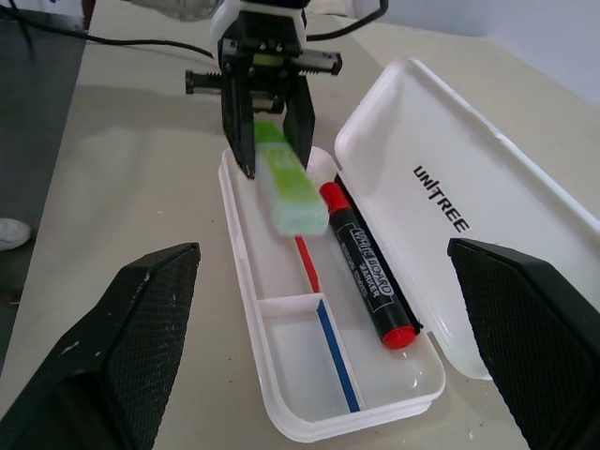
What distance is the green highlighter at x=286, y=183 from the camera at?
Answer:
0.190 m.
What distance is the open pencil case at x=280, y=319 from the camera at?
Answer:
0.201 m.
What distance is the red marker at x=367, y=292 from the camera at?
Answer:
0.213 m.
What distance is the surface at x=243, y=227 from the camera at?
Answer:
0.244 m.
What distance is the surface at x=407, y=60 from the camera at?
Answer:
0.249 m.
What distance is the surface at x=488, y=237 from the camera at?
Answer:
0.190 m.
